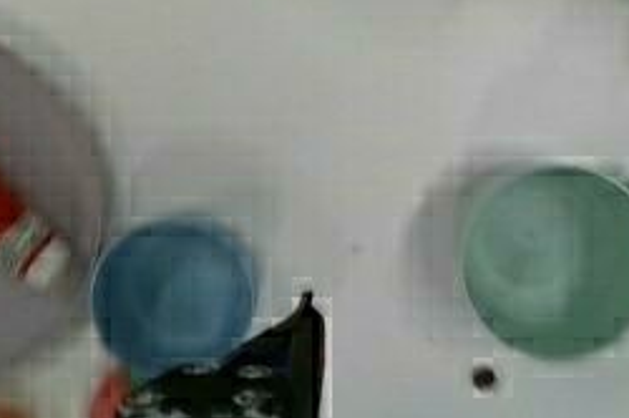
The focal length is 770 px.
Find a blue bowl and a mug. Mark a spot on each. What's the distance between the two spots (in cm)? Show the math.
Blue bowl: pixel (174, 290), depth ≈ 49.6 cm
Mug: pixel (559, 242), depth ≈ 49.6 cm
Offset across the image ≈ 24.8 cm
Depth offset = 49.6 − 49.6 = 0.0 cm
Straight-line distance = √(offset across the image² + depth offset²) = √(24.8² + 0.0²) = 24.8 cm
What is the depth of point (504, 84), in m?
0.52
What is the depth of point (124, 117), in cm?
50.3
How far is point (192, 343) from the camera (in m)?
0.49
